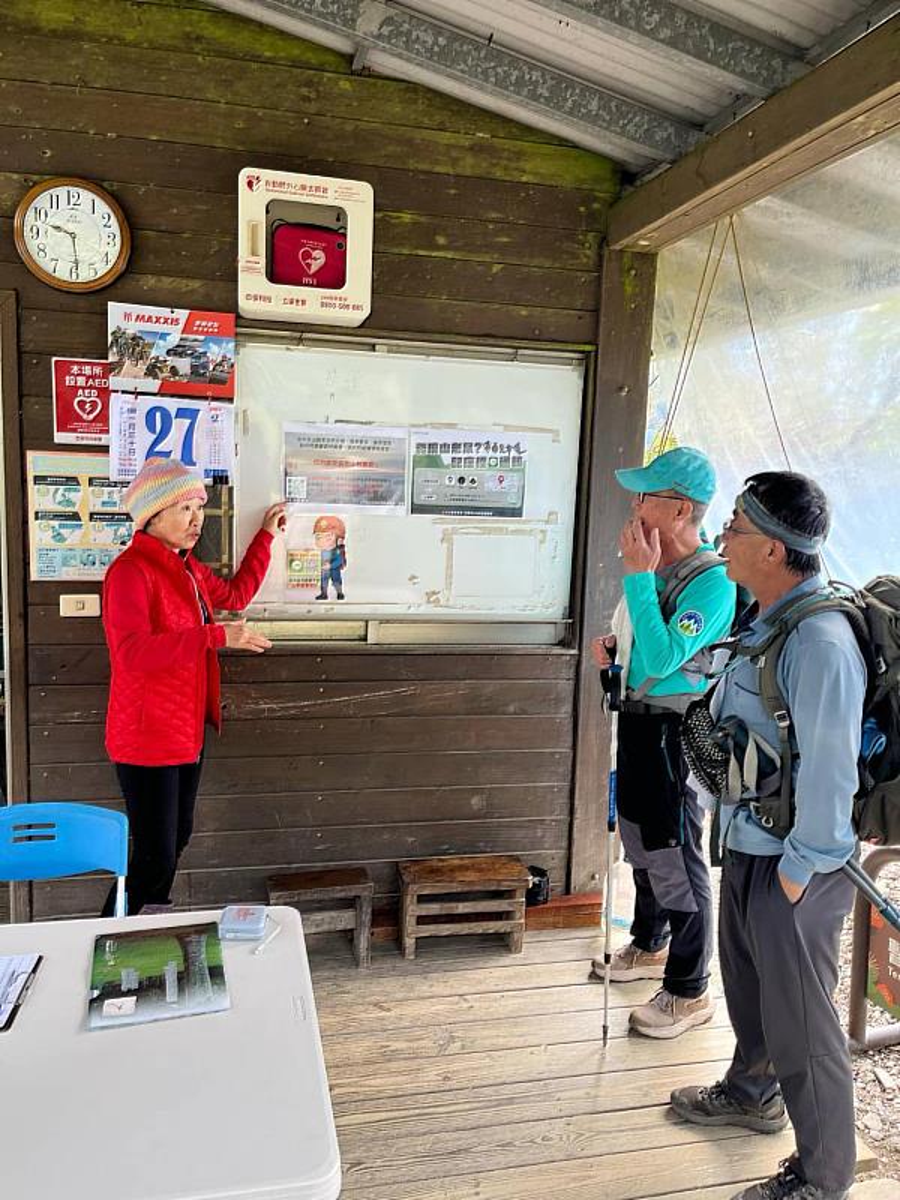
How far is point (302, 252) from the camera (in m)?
3.09
